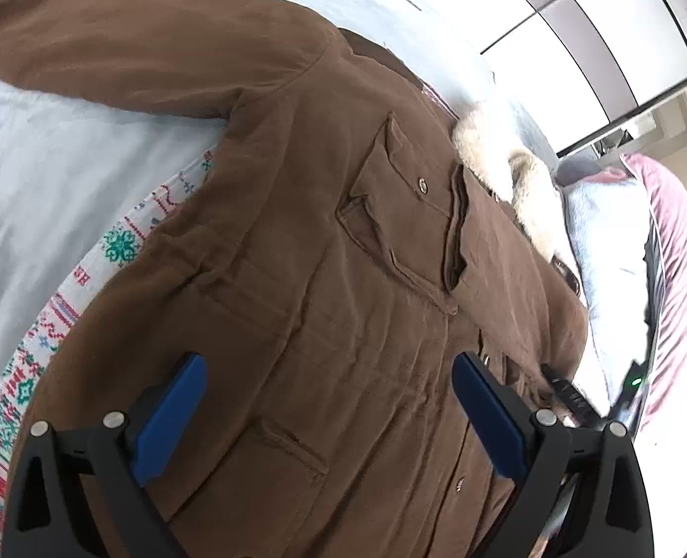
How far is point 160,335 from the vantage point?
9.9 cm

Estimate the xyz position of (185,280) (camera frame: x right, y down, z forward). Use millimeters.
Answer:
(-63, 1, 109)

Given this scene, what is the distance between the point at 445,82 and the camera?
1.520ft

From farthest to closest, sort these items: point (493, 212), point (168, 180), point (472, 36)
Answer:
point (472, 36) → point (493, 212) → point (168, 180)

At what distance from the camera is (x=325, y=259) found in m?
0.151

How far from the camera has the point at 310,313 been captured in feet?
0.452

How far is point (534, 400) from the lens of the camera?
0.272 metres

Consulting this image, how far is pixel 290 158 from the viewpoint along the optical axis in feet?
0.504

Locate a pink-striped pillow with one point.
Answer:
[675,267]

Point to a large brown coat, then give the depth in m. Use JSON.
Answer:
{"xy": [320, 267], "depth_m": 0.149}

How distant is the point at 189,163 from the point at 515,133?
84.3 cm

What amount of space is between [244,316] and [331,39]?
249 millimetres

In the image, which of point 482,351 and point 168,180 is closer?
point 168,180

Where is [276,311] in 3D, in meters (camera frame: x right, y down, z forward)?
(-0.029, 0.014, 0.128)

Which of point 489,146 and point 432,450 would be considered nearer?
point 432,450

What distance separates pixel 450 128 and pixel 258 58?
23.9 centimetres

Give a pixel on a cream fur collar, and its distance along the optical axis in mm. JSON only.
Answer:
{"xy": [517, 178], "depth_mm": 388}

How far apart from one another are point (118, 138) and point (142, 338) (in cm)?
12.0

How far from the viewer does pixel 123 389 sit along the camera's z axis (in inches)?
3.36

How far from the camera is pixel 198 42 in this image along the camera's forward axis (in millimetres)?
139
